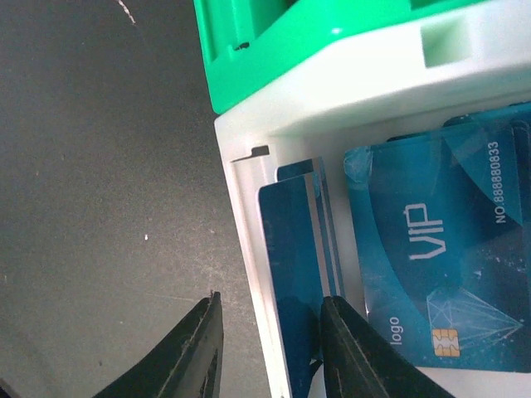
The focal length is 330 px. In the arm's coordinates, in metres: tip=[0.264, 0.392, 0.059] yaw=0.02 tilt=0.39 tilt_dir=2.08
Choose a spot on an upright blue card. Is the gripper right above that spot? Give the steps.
Upright blue card: at (291, 282)
Where the gripper would land: (282, 314)
Offset right in the picture ≈ 0.003 m
Offset up in the picture ≈ 0.012 m
Picture right, in the arm's axes = (cos(yaw), sin(yaw)) = (cos(0.02), sin(0.02)) = (1.000, 0.020)
Picture up, in the arm's axes = (-sin(yaw), cos(yaw)) = (-0.020, 1.000)
Move = offset right × picture right + offset up × picture up = 0.003 × (1.000, 0.020) + 0.012 × (-0.020, 1.000) = (0.003, 0.012) m
New position = tip + move = (0.264, 0.392) + (0.003, 0.012) = (0.267, 0.404) m
Distance to move = √(0.003² + 0.012²) = 0.012 m
Lined up (within 0.02 m)? 0.012 < 0.02, so yes
